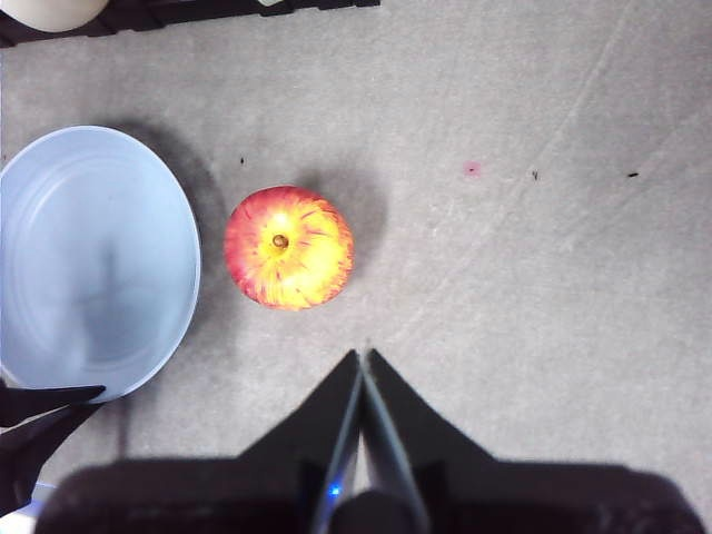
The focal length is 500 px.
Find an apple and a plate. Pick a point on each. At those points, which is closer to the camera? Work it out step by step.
Apple: at (289, 247), depth ~ 28.4 cm
Plate: at (90, 260), depth ~ 39.6 cm
Comparison: 28.4 < 39.6
Closer: apple
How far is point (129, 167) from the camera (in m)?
0.38
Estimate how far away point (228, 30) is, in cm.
36.8
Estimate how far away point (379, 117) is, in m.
0.34
